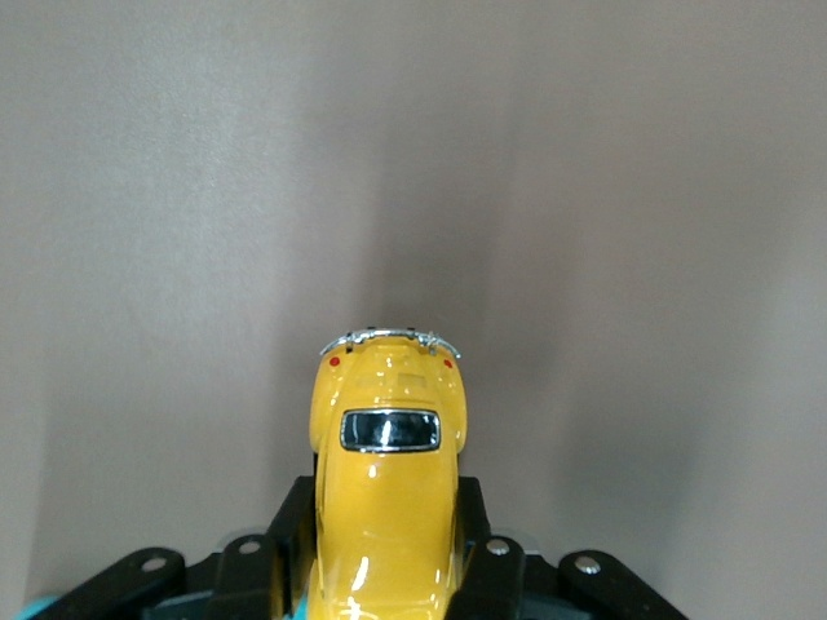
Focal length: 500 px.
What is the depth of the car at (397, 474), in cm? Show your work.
Physical span ≈ 4.0 cm
Edges: (316, 473), (458, 475)
Span in pixels = √((458 - 316)² + (475 - 473)²) = 142 px
Depth = focal length × physical span / span in pixels = 500 × 4.0 / 142 = 14.1 cm
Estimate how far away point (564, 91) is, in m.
0.233
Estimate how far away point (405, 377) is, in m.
0.139
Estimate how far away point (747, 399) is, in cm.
28.4
